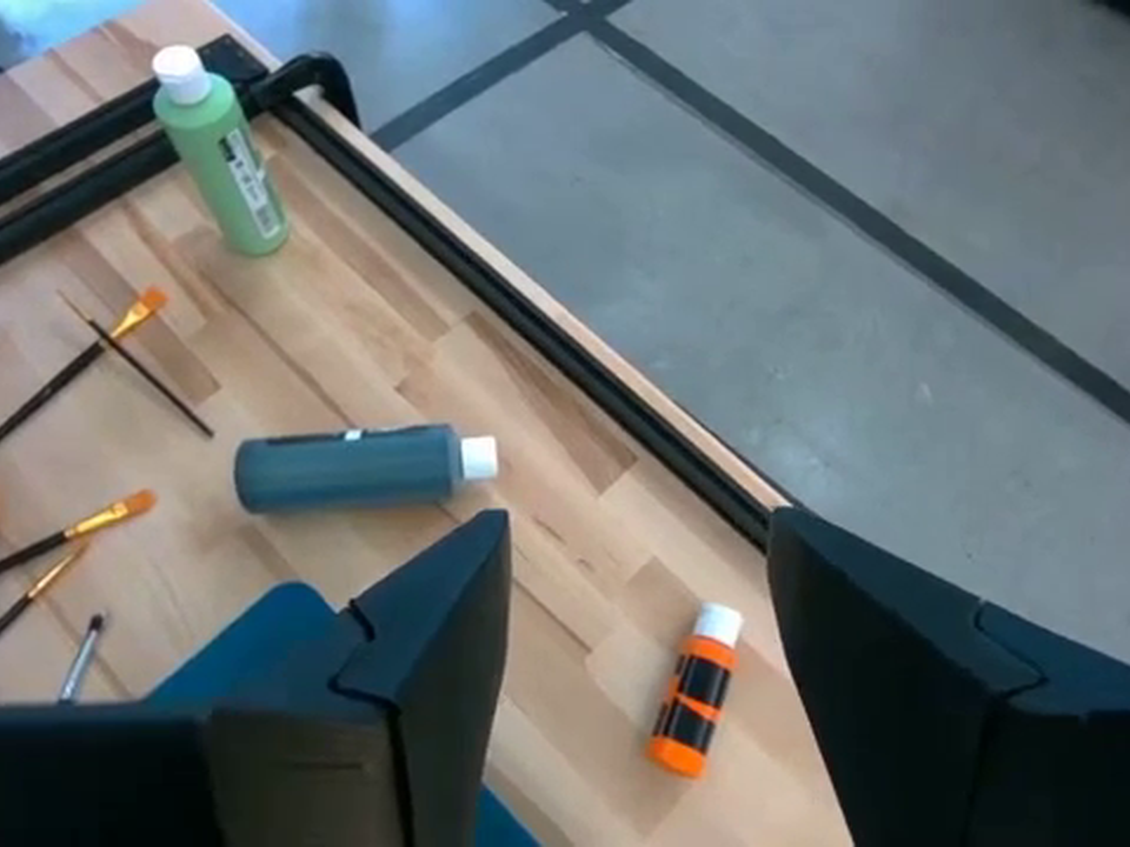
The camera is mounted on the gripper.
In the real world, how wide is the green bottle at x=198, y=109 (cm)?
About 4.8 cm, judging by the image.

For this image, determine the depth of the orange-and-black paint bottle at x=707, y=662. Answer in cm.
I'd estimate 45.8 cm.

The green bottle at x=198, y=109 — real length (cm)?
I'd say 16.1 cm.

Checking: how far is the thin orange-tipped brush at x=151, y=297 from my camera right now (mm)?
Depth: 582 mm.

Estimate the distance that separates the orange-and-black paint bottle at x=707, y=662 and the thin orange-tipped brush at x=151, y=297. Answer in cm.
roughly 48.5 cm

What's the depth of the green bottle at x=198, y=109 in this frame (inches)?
19.2 in.

